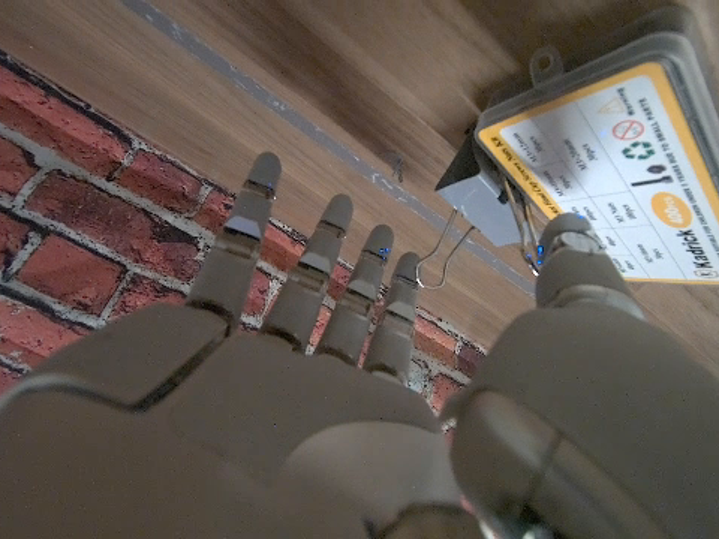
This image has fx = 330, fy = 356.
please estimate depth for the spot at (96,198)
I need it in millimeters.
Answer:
about 394 millimeters
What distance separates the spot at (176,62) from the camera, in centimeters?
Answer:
about 22.6 centimeters
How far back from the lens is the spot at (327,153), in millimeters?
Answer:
about 243 millimeters
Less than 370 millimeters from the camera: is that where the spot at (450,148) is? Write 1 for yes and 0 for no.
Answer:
1
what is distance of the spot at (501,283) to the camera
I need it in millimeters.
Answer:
about 315 millimeters
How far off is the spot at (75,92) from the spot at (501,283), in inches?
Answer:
about 19.2 inches
